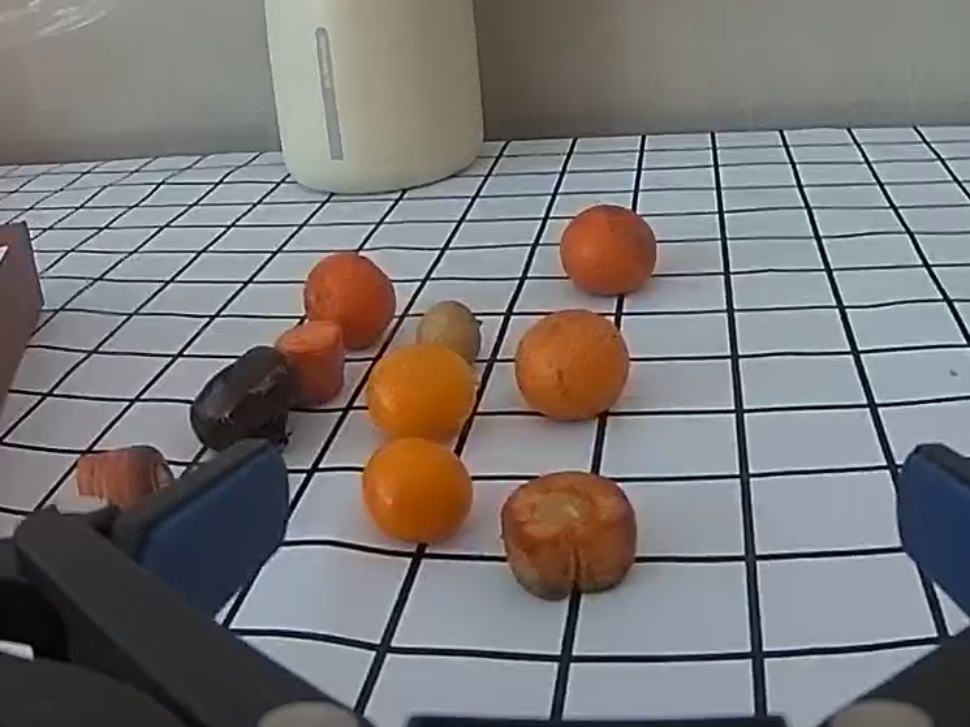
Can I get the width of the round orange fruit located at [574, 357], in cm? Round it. 4
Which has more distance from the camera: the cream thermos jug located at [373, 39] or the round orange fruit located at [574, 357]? cream thermos jug
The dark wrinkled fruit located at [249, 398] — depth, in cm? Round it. 30
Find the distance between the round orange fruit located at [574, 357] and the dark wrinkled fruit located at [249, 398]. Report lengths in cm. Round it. 11
